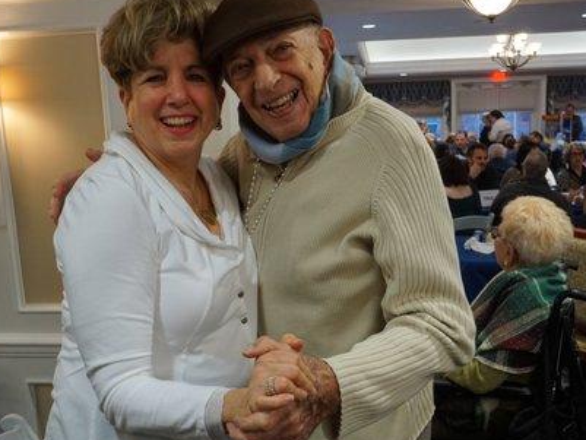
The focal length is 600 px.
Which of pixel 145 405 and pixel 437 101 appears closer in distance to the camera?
pixel 145 405

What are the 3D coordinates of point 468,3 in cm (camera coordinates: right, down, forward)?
(153, -188, 515)

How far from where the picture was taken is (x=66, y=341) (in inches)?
41.5

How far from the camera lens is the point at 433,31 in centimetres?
764

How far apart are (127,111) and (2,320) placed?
5.26ft

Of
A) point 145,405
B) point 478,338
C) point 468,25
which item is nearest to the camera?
point 145,405

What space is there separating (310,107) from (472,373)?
1191 mm

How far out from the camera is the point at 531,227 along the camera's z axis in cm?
200

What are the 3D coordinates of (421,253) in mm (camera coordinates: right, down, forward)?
(205, 54, 936)

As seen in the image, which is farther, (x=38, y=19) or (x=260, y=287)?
(x=38, y=19)

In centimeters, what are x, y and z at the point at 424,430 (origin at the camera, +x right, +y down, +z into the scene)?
(26, 42, 115)

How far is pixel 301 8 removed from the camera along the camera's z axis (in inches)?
38.3

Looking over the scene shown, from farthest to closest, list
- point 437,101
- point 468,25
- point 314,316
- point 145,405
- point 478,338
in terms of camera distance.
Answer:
point 437,101, point 468,25, point 478,338, point 314,316, point 145,405

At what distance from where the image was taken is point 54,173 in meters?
2.22

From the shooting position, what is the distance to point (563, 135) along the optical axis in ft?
43.7

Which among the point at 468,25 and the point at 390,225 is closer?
the point at 390,225

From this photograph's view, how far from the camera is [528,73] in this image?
14467 mm

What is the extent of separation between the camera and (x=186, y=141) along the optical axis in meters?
1.02

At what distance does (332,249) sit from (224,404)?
0.31 meters

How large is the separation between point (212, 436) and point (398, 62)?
1402cm

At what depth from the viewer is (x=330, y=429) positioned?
87 cm

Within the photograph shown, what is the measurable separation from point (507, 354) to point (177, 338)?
1.26 m

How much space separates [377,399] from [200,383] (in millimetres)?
284
